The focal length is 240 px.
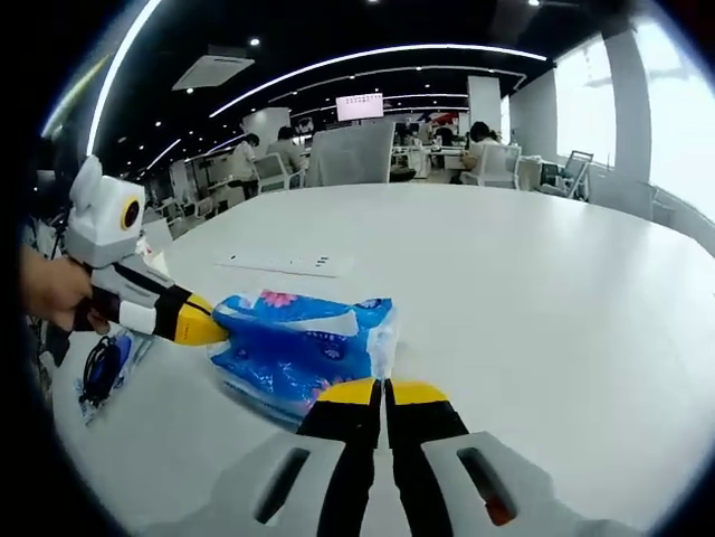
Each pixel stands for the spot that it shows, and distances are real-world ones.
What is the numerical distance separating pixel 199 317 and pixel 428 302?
0.741ft

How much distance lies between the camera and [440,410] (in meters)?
0.08

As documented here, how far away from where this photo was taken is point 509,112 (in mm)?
3361

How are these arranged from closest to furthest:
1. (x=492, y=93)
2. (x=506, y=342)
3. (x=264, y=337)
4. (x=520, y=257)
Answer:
(x=264, y=337), (x=506, y=342), (x=520, y=257), (x=492, y=93)

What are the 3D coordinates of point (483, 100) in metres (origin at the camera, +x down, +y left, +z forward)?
(-3.377, -2.130, 3.351)

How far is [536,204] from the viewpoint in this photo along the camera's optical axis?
59.3cm

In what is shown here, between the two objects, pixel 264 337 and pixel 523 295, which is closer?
pixel 264 337

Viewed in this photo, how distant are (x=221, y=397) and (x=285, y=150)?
309.1cm

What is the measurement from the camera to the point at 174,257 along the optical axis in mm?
446

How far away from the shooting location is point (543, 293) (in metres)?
0.24

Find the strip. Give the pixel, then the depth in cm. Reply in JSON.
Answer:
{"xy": [286, 262], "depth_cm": 35.8}

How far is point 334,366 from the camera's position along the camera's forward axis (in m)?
0.14

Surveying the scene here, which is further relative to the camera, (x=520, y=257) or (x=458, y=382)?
(x=520, y=257)

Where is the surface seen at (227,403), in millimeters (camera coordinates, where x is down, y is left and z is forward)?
(112, 126, 150)

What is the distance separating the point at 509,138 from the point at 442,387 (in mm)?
5102

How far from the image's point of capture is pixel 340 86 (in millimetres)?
4004

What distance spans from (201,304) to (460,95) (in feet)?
19.78

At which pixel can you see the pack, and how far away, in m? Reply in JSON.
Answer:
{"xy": [297, 341], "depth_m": 0.140}

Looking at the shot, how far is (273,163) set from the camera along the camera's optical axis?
2.50 m
